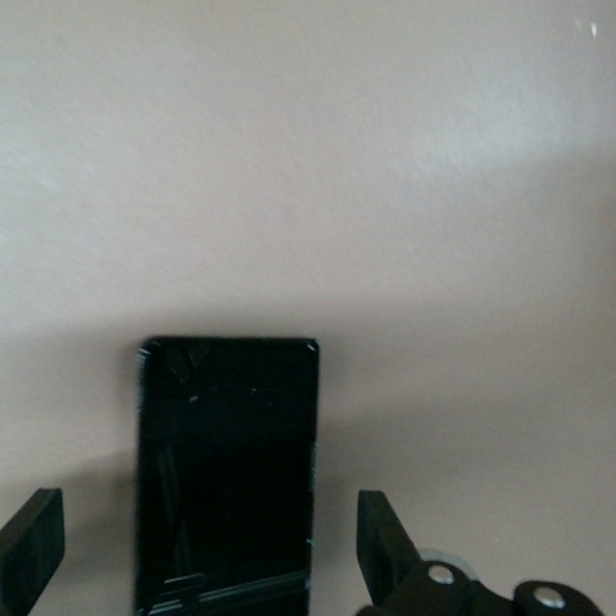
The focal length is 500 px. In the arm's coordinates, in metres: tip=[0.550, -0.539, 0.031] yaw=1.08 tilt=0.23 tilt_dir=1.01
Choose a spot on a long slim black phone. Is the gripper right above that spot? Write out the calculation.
Long slim black phone: at (227, 476)
Going straight down, the gripper lands at: (206, 486)
Error right in the image ≈ 0.008 m
Error up in the image ≈ 0.003 m
Image right, in the arm's axes = (cos(yaw), sin(yaw)) = (cos(1.08), sin(1.08)) = (0.471, 0.882)
Image up, in the arm's axes = (-sin(yaw), cos(yaw)) = (-0.882, 0.471)
Move = error right × image right + error up × image up = 0.008 × (0.471, 0.882) + 0.003 × (-0.882, 0.471) = (0.001, 0.008) m
Goal = tip + move = (0.550, -0.539) + (0.001, 0.008) = (0.551, -0.531) m
Distance to move = √(0.001² + 0.008²) = 0.008 m
Lined up (within 0.02 m)? 0.008 < 0.02, so yes
